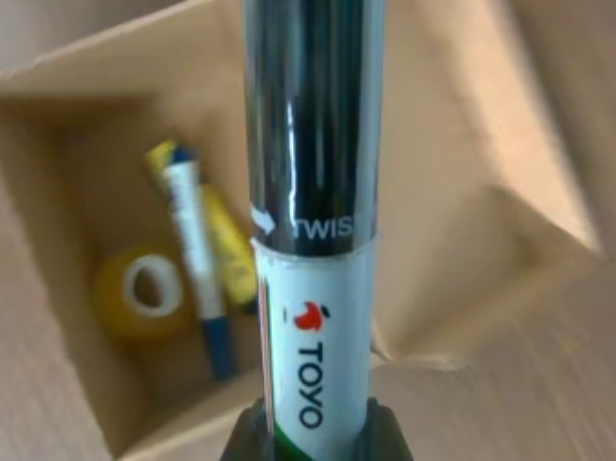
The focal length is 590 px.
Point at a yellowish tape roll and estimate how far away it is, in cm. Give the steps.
Location: (141, 299)
Edges: (125, 251), (155, 339)
Size in the image = sqrt((155 - 125)**2 + (339 - 251)**2) = 93 px
Physical size ~ 5.4 cm
Distance from the camera = focal length * physical size / size in the image = 590 * 5.4 / 93 = 34.3 cm
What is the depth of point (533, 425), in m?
0.382
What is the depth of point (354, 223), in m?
0.068
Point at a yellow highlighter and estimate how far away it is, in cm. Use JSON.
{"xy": [230, 246], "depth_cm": 36.4}
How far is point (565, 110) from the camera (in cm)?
39.6
